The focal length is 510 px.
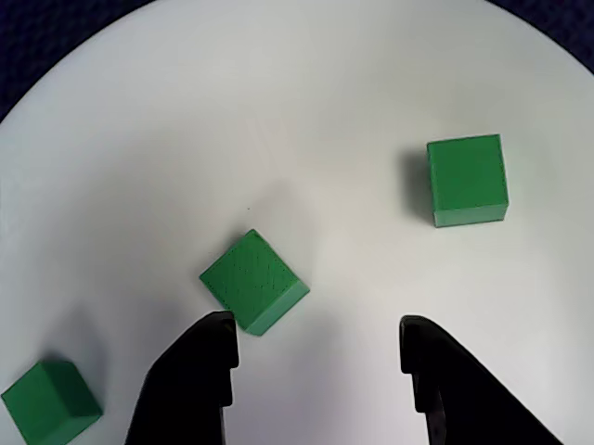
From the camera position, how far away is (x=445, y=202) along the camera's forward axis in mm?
140

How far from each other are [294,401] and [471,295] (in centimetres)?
6.3

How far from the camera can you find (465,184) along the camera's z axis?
0.139m

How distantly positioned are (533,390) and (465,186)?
6.8 cm

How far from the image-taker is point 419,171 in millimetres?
161

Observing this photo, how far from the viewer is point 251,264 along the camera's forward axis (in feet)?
0.459

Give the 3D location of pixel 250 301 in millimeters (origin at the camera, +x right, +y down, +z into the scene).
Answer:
(-23, 23, 137)

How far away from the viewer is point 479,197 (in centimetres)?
13.8

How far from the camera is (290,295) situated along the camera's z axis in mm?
143

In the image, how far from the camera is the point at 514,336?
0.146m

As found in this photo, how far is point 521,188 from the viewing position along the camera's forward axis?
156mm

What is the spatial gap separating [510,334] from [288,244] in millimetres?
75

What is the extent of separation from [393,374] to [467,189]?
0.059 m

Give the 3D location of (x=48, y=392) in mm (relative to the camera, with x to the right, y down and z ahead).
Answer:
(-86, 52, 121)

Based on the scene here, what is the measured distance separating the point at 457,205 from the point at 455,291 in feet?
0.094

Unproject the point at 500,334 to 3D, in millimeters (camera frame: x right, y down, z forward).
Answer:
(51, 35, 146)

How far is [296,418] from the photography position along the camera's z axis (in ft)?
0.472
